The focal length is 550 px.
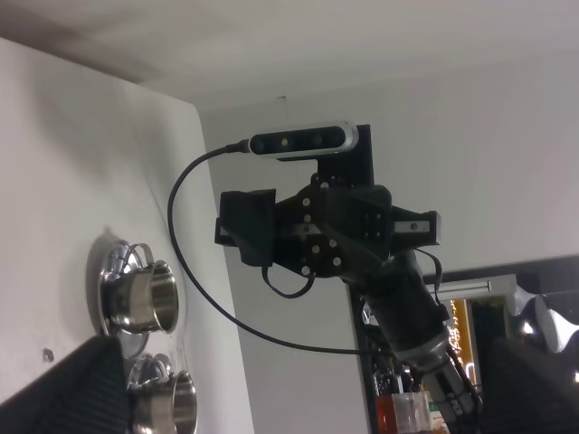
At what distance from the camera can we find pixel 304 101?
91.3cm

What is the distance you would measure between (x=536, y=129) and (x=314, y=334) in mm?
493

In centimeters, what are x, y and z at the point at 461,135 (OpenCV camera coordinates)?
(27.2, -13.9, 89.7)

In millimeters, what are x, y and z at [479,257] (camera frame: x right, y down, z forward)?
(306, 61, 911)

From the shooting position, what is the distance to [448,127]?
2.944ft

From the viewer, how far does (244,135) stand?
92.4 cm

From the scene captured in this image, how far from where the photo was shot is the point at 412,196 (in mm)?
915

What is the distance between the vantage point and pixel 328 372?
93.8 centimetres

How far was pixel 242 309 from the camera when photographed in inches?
37.14

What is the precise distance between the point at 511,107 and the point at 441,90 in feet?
0.37

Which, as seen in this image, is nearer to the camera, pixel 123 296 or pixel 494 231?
pixel 123 296

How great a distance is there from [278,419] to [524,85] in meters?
0.69

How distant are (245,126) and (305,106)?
0.11 meters

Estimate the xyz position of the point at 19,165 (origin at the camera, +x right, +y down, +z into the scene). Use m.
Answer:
(-0.176, -0.035, 0.355)

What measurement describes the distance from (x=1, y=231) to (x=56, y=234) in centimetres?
6.0

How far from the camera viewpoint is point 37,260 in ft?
1.17

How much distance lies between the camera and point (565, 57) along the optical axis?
86.5 centimetres

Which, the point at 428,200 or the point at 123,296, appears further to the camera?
the point at 428,200

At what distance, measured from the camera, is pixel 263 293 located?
939mm

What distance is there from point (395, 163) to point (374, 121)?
0.253 feet
